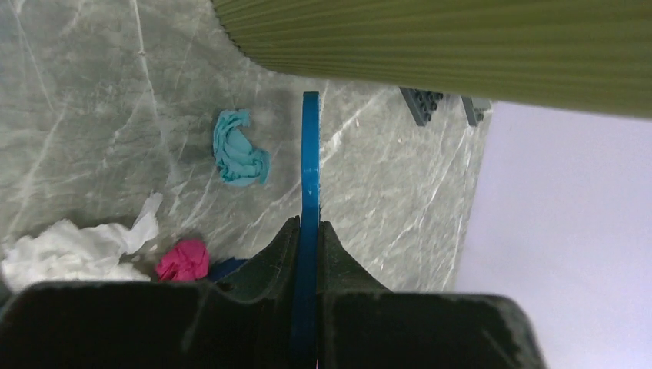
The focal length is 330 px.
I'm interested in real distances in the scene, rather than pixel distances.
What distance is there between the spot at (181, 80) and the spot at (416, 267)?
Straight line: 397mm.
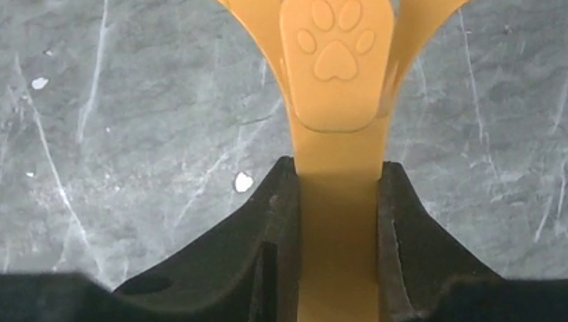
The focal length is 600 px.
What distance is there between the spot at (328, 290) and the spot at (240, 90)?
Straight line: 165mm.
